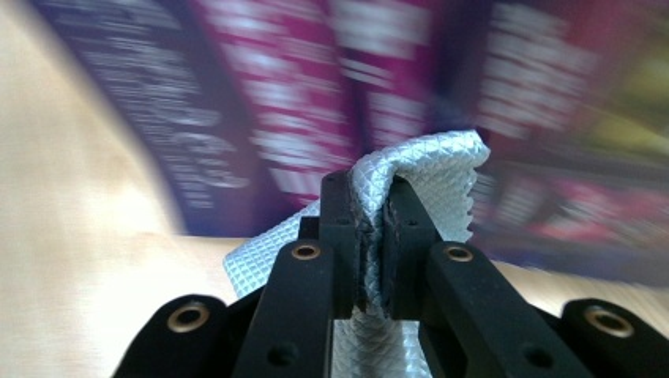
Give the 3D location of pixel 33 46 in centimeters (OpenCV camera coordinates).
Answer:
(-17.8, -8.4, 20.2)

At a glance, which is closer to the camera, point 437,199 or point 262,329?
point 262,329

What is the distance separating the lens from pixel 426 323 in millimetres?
75

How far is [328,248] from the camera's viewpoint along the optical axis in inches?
2.84

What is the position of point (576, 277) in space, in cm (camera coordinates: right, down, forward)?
(12.2, 4.5, 17.1)

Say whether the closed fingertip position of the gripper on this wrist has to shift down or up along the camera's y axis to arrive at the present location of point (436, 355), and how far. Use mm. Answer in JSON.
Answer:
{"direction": "down", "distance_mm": 27}

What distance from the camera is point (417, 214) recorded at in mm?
81

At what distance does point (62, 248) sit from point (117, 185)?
0.04m

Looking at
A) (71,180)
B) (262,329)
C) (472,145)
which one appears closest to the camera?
(262,329)

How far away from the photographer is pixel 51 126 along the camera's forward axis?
0.594 ft

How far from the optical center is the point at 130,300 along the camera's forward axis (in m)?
0.15

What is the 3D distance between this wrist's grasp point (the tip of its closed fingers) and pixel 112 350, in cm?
12.1

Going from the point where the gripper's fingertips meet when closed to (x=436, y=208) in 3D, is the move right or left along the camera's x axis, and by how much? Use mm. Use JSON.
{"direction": "right", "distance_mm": 25}

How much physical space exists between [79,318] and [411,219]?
0.15 m

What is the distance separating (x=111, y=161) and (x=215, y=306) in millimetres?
152

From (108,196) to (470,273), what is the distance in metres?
0.17

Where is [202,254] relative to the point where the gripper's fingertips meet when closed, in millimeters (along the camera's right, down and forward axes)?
(-70, 24, 48)

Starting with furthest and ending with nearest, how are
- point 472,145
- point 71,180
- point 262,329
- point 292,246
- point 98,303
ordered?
1. point 71,180
2. point 98,303
3. point 472,145
4. point 292,246
5. point 262,329

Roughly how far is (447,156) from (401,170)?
13 mm

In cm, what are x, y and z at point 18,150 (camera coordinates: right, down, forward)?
(-16.1, -2.0, 17.4)

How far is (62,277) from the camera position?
0.15 m

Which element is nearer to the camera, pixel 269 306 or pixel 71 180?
pixel 269 306

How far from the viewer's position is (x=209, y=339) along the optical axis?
0.175 ft

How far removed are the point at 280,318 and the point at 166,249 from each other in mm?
127

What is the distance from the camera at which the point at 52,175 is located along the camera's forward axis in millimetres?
170

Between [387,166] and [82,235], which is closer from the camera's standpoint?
[387,166]

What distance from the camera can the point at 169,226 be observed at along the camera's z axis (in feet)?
0.54
